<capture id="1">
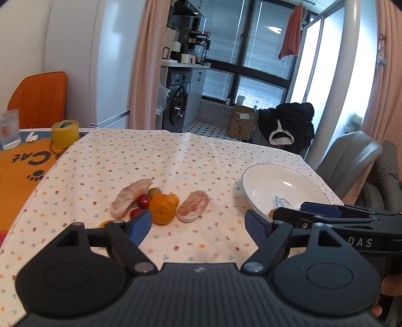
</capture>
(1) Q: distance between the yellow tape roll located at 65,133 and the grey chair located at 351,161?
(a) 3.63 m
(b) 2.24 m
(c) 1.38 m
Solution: (c) 1.38 m
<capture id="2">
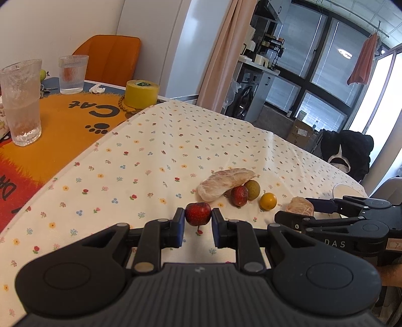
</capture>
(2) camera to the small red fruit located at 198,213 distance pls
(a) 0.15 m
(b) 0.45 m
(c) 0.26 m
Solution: (a) 0.15 m
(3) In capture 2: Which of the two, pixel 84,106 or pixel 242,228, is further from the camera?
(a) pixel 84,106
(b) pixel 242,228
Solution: (a) pixel 84,106
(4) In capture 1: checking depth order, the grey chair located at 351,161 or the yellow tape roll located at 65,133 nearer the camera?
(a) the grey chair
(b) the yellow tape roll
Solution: (b) the yellow tape roll
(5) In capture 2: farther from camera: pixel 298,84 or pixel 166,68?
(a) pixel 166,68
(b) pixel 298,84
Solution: (b) pixel 298,84
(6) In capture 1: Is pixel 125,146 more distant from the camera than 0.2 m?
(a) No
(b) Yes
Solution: (b) Yes
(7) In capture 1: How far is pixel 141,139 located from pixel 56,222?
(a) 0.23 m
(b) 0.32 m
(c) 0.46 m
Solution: (b) 0.32 m
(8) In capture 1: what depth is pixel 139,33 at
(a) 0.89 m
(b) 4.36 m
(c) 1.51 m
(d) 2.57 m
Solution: (a) 0.89 m
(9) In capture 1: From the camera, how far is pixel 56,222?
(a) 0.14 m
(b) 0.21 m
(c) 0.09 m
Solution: (b) 0.21 m
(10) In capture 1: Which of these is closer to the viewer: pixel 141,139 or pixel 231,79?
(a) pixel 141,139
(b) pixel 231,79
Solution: (a) pixel 141,139
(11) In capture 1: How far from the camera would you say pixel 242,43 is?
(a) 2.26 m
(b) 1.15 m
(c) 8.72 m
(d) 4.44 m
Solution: (a) 2.26 m
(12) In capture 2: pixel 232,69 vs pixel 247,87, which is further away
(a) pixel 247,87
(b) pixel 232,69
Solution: (a) pixel 247,87
